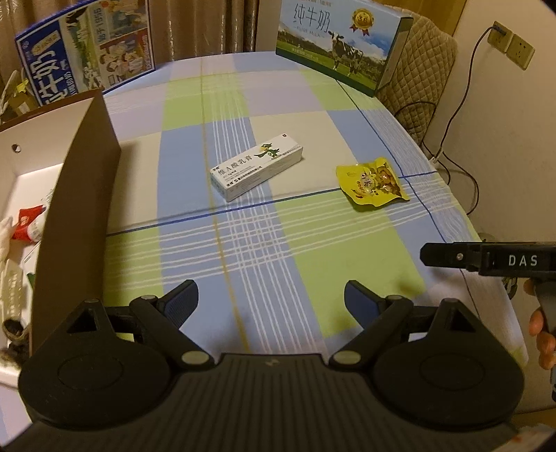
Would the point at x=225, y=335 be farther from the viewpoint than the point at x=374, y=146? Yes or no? No
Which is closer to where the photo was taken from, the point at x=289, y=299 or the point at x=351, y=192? Closer: the point at x=289, y=299
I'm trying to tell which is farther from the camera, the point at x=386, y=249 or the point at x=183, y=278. The point at x=386, y=249 is the farther one.
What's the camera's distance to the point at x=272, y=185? It's 0.330 m away.
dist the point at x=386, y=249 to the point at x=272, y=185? I get 0.166 m.
